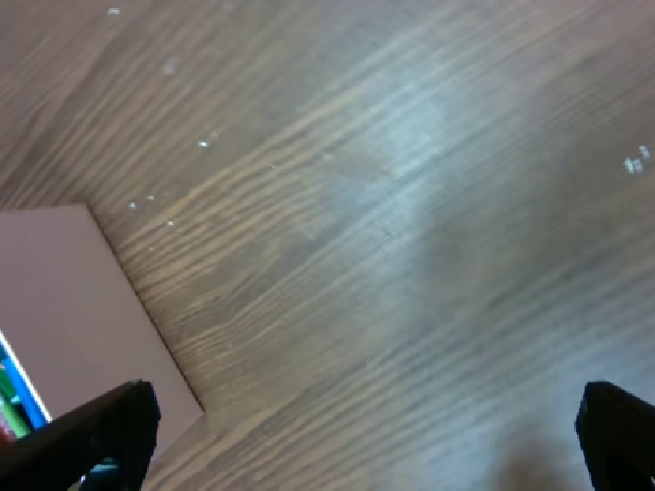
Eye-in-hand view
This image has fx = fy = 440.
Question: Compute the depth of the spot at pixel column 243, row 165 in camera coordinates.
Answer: About 30.5 cm.

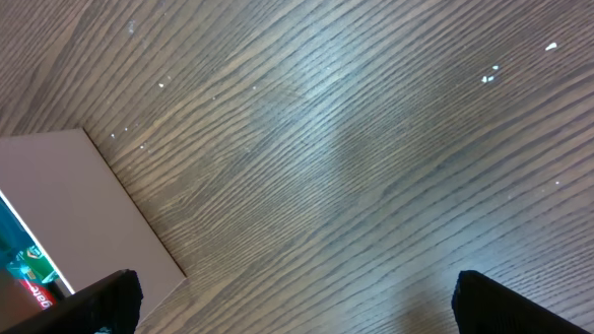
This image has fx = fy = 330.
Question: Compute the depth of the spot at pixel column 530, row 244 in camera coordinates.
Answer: About 25.6 cm.

